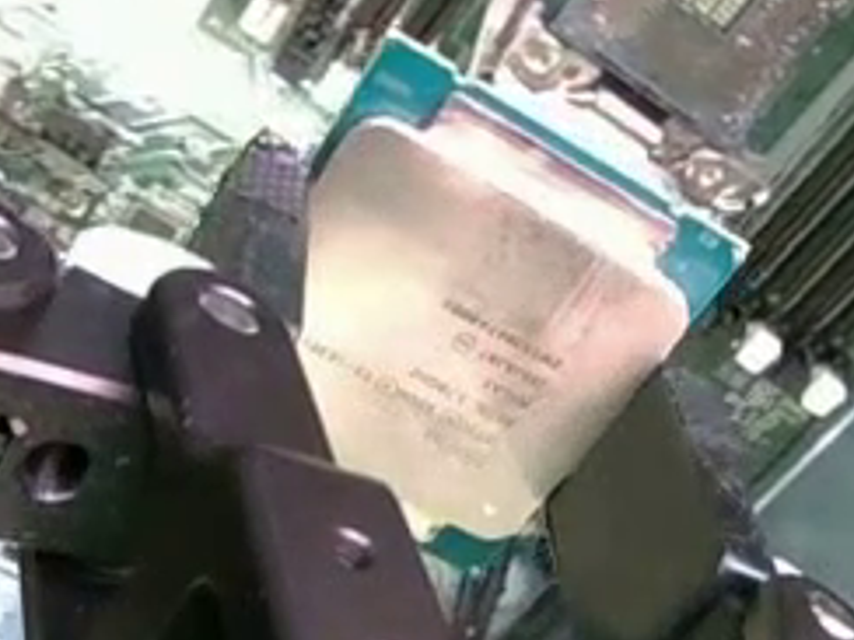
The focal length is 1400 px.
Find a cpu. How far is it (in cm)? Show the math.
Pixel: (484, 302)
Opposite edges: (315, 173), (614, 415)
Size in pixels = sqrt((614 - 315)^2 + (415 - 173)^2) = 385 px
Actual size: about 4.2 cm
Depth = focal length * actual size / size in pixels = 1400 * 4.2 / 385 = 15.3 cm
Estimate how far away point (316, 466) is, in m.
0.093
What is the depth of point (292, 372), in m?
0.107
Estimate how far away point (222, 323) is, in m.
0.108
